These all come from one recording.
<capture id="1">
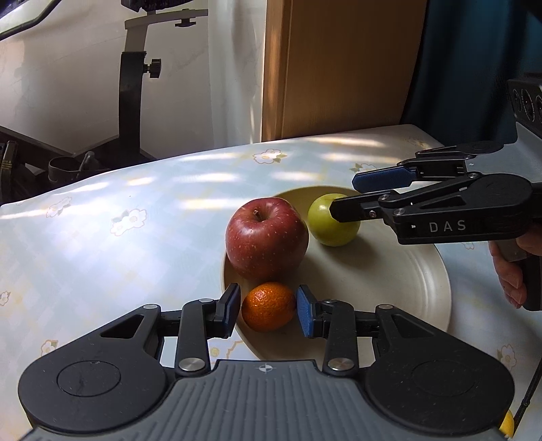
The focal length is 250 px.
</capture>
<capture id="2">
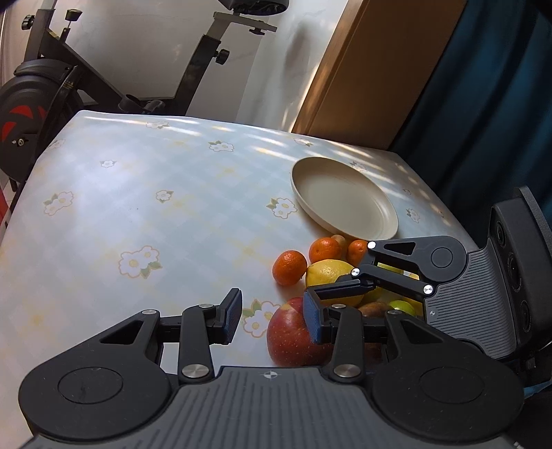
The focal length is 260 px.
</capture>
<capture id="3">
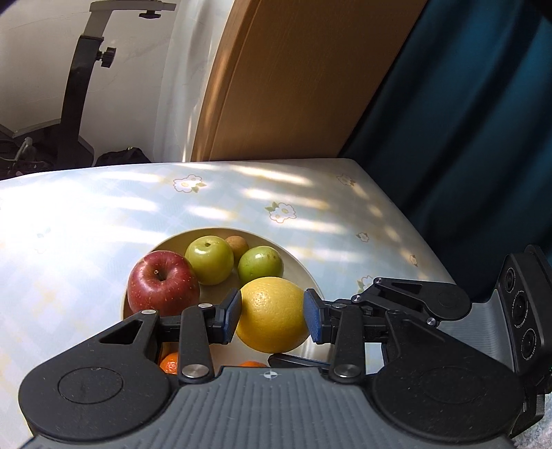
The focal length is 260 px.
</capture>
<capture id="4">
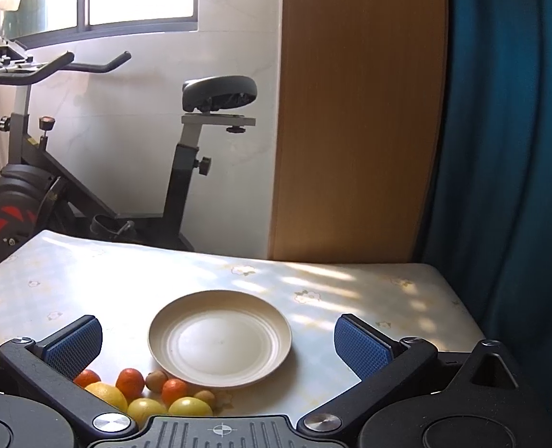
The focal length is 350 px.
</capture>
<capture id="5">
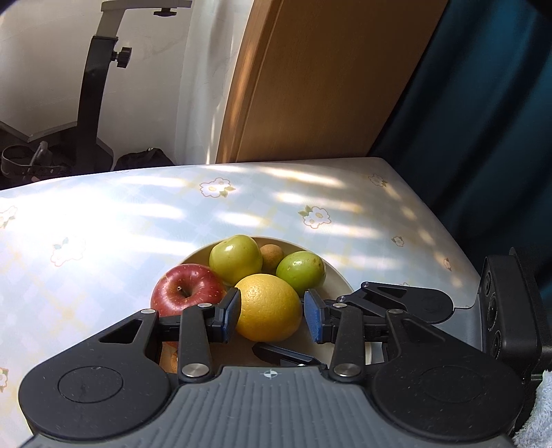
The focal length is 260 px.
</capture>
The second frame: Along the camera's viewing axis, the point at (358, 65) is 49.7 centimeters out.
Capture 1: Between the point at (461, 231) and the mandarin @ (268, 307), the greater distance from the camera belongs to the mandarin @ (268, 307).
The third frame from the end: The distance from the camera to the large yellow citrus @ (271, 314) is 14.5 centimeters.
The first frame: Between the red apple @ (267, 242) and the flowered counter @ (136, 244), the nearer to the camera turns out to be the red apple.
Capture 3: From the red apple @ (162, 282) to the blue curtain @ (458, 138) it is 56.8 centimeters.
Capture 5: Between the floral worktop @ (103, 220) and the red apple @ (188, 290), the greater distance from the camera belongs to the floral worktop.
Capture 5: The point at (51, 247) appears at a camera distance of 20.4 centimeters.
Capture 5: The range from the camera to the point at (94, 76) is 39.9 centimeters.
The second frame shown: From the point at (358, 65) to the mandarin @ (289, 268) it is 53.4 centimeters.
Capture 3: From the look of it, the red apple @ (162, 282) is 17.6 centimeters from the camera.
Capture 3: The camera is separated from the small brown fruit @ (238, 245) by 26.2 centimeters.
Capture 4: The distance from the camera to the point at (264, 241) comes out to 141.8 centimeters.
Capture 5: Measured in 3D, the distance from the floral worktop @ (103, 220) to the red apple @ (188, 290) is 16.1 centimeters.
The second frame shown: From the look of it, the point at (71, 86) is 50.9 centimeters from the camera.
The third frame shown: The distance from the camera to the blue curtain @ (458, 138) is 40.0 centimeters.
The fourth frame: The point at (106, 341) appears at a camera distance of 45.9 centimeters.
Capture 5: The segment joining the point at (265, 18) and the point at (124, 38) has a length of 64.8 centimeters.
